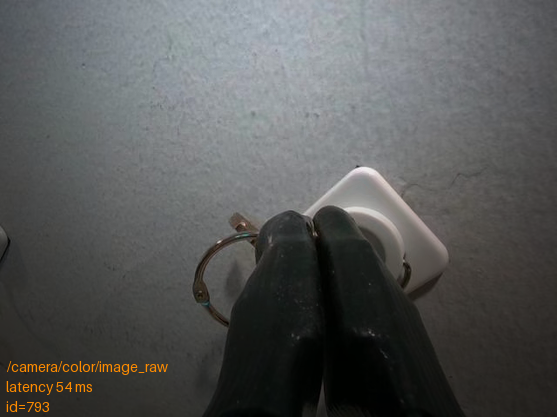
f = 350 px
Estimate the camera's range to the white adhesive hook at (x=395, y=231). roughly 4.2 in
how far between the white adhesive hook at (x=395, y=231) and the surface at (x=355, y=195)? roughly 0.6 in
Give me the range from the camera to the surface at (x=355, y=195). roughly 4.4 in
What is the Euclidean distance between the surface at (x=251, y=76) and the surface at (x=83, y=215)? roughly 4.7 in
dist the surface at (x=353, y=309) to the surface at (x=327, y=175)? roughly 2.5 in
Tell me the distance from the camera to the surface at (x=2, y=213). roughly 8.2 in
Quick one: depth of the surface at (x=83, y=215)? roughly 7.0 in
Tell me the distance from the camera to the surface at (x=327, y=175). roughly 4.6 in
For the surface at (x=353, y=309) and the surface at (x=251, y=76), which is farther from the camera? the surface at (x=251, y=76)
